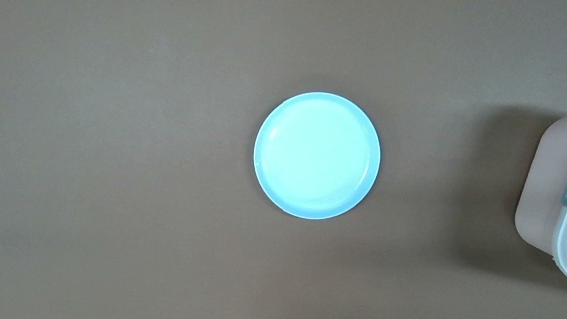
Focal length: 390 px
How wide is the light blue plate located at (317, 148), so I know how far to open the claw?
18.5 centimetres
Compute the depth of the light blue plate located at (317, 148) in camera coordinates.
57.6 centimetres
